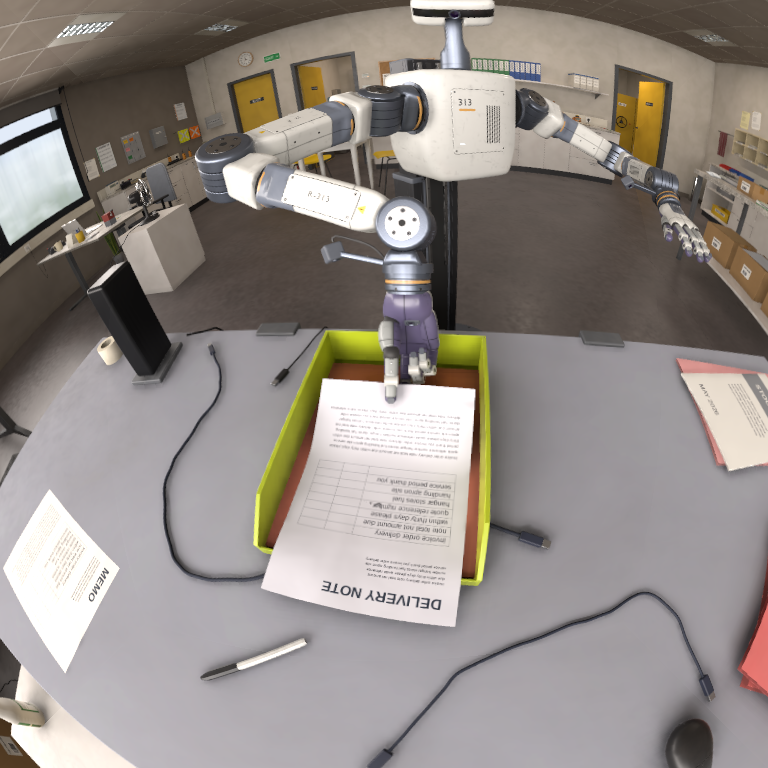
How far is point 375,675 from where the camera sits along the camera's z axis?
0.27 m

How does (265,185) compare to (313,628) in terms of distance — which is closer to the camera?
(313,628)

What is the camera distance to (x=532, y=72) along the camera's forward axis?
3.42 meters

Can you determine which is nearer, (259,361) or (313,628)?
(313,628)

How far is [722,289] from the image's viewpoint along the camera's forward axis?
200.0 cm

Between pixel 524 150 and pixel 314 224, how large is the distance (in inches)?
136.04

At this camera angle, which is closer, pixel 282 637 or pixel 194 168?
pixel 282 637

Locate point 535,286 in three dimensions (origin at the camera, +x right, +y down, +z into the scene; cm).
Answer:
(97.7, -62.9, 207.5)

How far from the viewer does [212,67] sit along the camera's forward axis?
4.04 m

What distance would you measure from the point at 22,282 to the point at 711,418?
5.51 metres

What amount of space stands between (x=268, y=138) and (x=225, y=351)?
413 millimetres

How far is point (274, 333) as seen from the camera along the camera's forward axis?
0.67 m

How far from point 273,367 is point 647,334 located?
2.07 metres

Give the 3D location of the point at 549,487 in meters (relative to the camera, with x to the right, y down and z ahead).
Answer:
(0.210, 0.131, 0.401)

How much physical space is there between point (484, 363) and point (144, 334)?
0.63 meters

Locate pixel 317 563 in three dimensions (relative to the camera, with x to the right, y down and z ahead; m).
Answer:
(-0.072, 0.196, 0.346)

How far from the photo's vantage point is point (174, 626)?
0.30m

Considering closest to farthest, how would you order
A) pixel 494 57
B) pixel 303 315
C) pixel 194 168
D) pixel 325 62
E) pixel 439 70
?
pixel 439 70
pixel 303 315
pixel 494 57
pixel 194 168
pixel 325 62

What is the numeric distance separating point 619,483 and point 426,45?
6.24 meters

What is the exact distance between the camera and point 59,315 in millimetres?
2922

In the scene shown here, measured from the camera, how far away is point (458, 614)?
0.31 m

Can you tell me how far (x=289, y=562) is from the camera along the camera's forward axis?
348mm

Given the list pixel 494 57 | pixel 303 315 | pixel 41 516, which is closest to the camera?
pixel 41 516
